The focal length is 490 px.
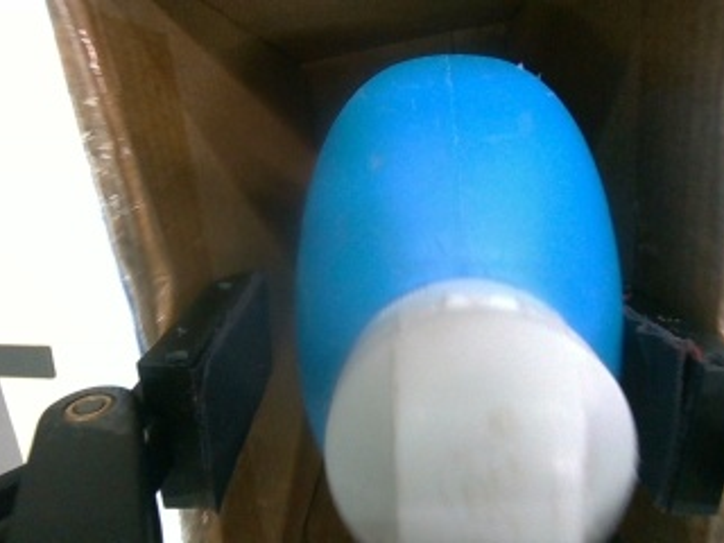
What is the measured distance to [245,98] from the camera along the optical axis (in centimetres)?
14.0

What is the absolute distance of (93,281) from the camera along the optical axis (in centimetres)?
28.7

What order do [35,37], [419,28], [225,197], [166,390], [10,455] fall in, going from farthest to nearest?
[10,455], [35,37], [419,28], [225,197], [166,390]

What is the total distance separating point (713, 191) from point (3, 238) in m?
0.341

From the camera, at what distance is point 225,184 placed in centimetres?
12.0

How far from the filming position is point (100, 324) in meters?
0.295

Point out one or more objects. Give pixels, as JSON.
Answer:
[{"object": "blue bottle", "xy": [460, 213]}]

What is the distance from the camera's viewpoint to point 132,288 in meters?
0.084

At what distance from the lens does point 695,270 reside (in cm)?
7.3

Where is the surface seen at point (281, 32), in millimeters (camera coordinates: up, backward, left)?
(78, -161, 26)

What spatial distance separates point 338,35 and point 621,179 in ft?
0.397

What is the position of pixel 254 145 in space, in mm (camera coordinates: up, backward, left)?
(36, -143, 31)

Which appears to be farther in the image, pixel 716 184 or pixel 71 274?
pixel 71 274

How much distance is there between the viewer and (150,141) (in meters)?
0.088

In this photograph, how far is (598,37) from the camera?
112 mm

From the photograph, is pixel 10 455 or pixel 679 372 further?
pixel 10 455

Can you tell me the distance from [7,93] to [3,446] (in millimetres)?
1237

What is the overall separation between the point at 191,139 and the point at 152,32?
21 millimetres
